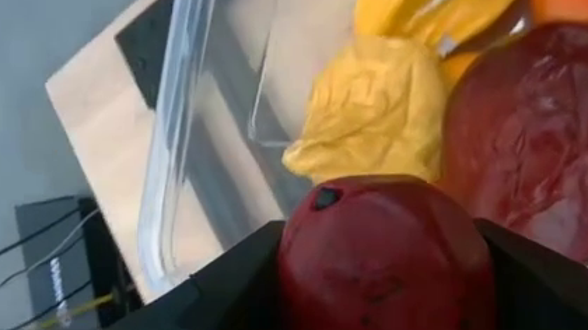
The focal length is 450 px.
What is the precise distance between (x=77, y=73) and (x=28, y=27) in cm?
160.2

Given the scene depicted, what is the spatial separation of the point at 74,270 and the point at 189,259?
1057 mm

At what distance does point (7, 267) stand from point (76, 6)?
998mm

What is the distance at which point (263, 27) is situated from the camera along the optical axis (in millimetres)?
312

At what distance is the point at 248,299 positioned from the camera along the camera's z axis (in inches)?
2.84

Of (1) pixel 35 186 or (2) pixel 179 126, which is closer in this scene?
(2) pixel 179 126

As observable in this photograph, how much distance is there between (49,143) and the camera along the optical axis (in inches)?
67.00

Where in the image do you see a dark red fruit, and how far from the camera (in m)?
(382, 270), 0.078 m

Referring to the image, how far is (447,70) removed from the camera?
19.0cm

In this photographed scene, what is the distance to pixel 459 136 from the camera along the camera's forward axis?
155 millimetres

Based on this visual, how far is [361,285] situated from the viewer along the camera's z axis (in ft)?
0.26

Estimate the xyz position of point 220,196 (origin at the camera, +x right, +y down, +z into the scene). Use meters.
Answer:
(-0.053, 0.023, 0.340)

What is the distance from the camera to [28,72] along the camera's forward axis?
1735 mm

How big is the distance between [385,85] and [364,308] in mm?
114

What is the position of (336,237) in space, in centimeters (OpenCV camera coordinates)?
(0.8, 1.3, 8.1)

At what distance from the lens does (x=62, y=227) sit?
4.490 feet

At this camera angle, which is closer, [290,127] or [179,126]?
[179,126]

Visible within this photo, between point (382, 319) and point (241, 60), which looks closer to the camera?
point (382, 319)
